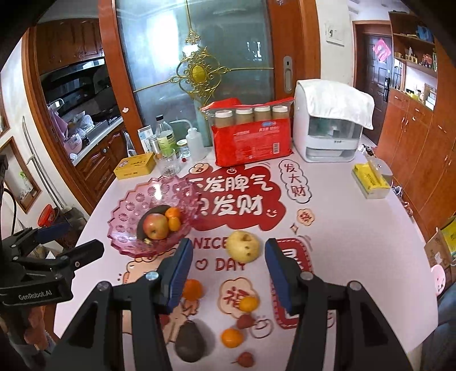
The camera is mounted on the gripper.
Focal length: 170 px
* **the yellow pear grip opening:** 7.1 centimeters
* **range to the avocado:** 20.9 centimeters
